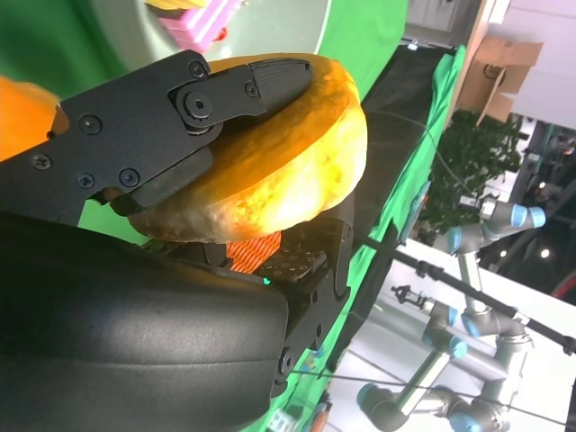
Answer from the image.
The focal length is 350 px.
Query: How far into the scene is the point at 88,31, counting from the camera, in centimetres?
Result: 22 cm
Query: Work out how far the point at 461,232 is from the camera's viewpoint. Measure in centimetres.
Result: 162 cm
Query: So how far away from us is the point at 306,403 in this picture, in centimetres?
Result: 111 cm
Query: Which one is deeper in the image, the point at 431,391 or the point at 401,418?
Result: The point at 431,391
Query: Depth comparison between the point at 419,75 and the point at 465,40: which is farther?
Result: The point at 465,40
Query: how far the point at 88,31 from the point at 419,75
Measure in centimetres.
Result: 120 cm
